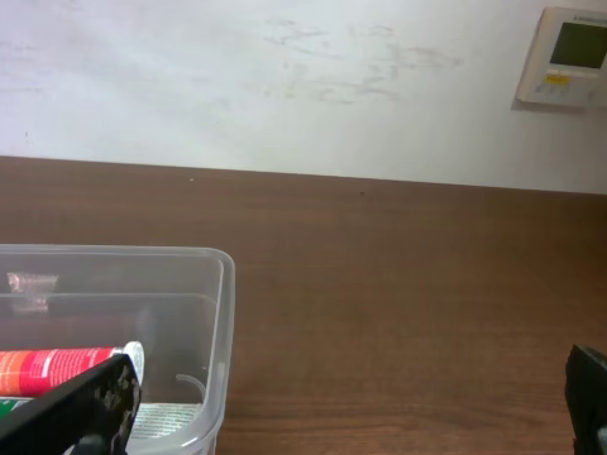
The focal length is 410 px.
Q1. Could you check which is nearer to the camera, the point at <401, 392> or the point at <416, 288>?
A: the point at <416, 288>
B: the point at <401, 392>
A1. B

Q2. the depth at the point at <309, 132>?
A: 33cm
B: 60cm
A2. B

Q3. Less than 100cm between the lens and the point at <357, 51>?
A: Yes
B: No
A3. A

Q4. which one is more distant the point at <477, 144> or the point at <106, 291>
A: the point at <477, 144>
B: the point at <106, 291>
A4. A

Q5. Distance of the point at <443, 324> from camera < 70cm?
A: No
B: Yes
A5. B

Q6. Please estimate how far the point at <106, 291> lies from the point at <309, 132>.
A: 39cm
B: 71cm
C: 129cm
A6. A

